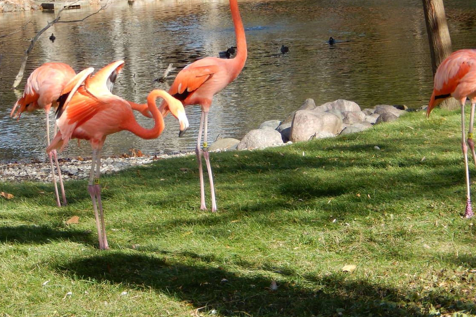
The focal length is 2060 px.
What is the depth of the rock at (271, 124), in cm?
1720.0
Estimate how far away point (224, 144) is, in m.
15.145
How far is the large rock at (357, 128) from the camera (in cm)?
1540.0
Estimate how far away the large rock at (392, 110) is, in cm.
1800.0
